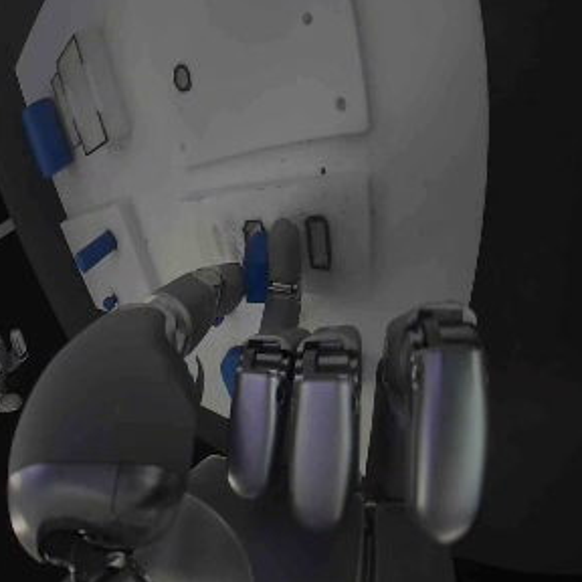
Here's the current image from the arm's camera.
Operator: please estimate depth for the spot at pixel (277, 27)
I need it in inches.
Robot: around 3.8 in
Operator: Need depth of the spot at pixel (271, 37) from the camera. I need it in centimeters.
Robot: around 9.8 cm
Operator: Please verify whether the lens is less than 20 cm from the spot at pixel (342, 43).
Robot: yes
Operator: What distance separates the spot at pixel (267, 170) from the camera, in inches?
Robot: around 5.5 in
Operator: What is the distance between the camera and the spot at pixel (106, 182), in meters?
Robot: around 0.200 m
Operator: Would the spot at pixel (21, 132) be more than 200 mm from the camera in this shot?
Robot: yes
